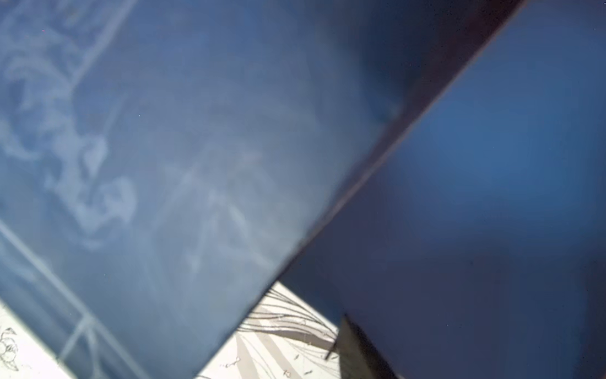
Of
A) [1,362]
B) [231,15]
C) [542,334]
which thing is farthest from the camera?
[1,362]

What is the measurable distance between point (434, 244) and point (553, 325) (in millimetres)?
32

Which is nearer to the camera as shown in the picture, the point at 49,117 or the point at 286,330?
the point at 49,117

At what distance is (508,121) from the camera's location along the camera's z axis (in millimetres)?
107

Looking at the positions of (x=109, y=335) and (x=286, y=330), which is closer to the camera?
(x=109, y=335)

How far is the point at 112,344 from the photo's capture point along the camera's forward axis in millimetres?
56

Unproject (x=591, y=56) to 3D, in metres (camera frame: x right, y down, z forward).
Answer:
(0.073, -0.033, 0.108)

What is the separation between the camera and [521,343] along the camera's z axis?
0.356 feet

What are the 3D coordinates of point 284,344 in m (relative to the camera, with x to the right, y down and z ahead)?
(-0.014, 0.088, 0.246)

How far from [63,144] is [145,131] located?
13 mm

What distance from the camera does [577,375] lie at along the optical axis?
0.11 meters

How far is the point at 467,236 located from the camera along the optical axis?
107 millimetres

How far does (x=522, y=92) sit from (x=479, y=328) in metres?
0.06

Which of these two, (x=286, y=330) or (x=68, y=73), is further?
(x=286, y=330)

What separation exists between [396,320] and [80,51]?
0.09 meters

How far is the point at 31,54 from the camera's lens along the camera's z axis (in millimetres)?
45

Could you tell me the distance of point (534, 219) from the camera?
0.11 m

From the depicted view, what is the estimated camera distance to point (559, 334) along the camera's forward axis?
0.11 m

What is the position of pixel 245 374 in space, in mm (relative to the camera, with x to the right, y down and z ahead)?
(-38, 105, 243)

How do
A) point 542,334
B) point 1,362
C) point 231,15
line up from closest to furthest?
point 231,15
point 542,334
point 1,362

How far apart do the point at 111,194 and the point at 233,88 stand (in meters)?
0.02

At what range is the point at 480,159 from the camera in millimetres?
106
